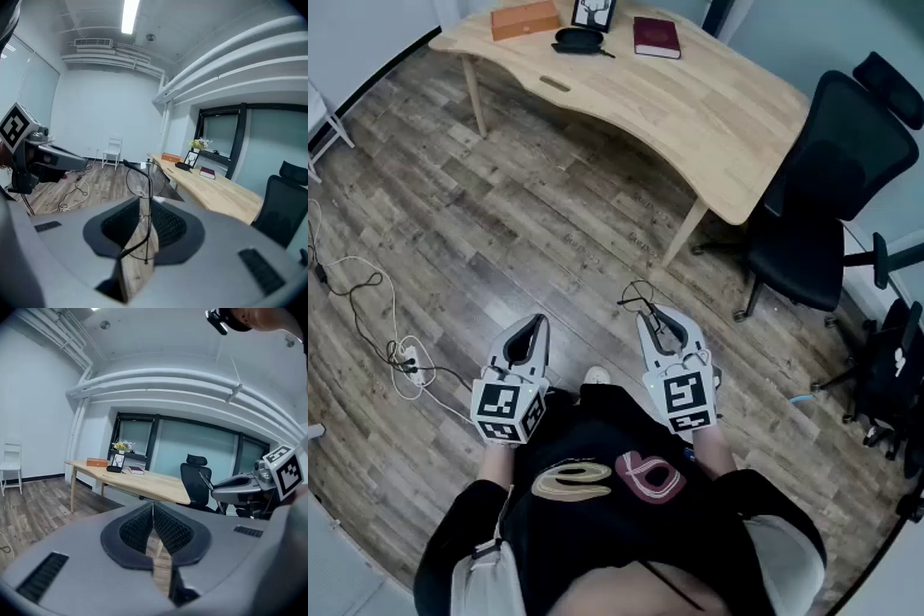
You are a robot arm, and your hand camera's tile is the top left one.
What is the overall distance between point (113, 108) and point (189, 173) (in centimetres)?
242.2

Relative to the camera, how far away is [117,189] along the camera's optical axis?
4.915 feet

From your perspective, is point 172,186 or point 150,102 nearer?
point 172,186

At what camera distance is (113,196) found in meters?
1.30

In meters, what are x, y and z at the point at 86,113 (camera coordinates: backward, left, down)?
(-1.980, 1.833, -1.117)

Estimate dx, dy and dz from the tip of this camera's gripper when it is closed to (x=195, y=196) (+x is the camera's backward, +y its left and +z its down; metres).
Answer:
(-0.426, -0.286, 0.221)

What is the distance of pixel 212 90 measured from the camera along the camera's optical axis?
1182mm

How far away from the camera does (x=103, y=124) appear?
2193 mm

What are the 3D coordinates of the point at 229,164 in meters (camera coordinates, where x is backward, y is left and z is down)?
(-1.130, -1.116, 0.155)

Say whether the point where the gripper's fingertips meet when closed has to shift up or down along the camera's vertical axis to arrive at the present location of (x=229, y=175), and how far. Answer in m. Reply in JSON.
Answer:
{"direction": "down", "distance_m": 0.257}

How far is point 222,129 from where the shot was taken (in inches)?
55.85

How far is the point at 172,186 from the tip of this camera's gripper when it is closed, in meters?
2.07

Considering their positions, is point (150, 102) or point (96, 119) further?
point (150, 102)

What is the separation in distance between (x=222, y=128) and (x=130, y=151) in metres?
2.31

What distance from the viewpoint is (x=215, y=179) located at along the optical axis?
84.0 cm

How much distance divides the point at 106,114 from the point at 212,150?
2677 mm

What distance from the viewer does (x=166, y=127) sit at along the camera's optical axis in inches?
90.74

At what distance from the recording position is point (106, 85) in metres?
1.95

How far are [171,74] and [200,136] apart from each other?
1.94m

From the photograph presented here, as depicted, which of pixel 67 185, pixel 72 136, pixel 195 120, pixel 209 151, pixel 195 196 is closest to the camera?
pixel 195 196

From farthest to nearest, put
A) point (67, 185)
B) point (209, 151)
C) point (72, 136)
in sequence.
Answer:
1. point (72, 136)
2. point (209, 151)
3. point (67, 185)

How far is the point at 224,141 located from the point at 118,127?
8.124 feet

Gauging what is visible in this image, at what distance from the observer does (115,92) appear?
6.794ft

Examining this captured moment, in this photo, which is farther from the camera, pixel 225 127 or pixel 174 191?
pixel 174 191

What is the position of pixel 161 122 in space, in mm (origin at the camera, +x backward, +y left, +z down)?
(-2635, -230, -948)

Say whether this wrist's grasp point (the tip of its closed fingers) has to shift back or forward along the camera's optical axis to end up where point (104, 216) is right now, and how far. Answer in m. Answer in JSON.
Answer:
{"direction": "back", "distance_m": 0.048}

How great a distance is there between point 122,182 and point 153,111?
2078 mm
